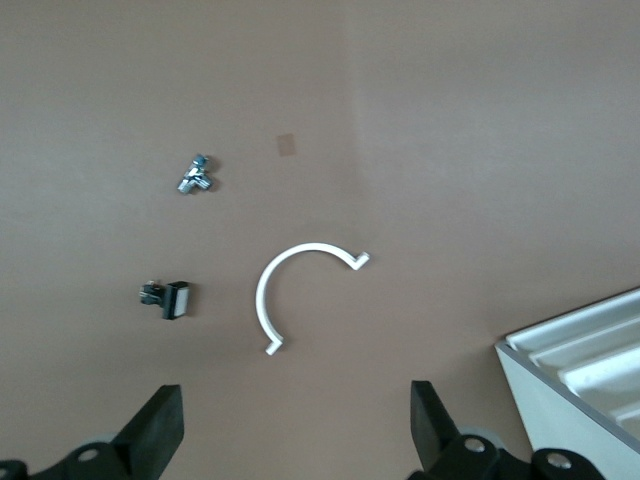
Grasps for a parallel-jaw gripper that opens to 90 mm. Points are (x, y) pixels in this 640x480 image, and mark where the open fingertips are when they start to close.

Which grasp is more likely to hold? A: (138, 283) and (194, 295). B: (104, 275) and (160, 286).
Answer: A

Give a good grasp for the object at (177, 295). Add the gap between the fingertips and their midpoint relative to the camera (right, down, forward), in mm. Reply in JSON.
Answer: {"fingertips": [[167, 321], [174, 274]], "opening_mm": 70, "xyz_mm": [-218, 77, 554]}

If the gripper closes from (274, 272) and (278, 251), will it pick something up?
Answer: No

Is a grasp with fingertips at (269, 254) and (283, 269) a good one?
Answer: Yes

